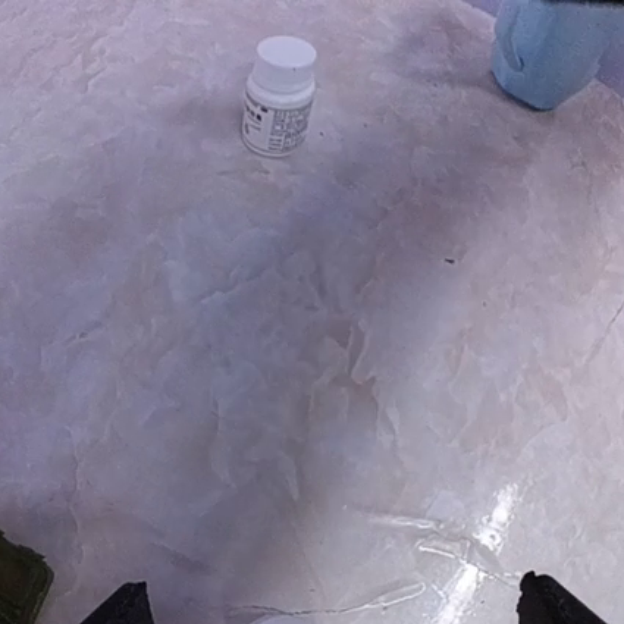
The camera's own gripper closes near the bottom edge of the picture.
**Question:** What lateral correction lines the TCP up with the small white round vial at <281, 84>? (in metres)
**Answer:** 0.023 m left, approximately.

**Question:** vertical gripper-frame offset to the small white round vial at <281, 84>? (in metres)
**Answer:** Jog 0.103 m up.

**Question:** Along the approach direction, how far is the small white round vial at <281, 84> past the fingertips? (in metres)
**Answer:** Looks like 0.187 m.

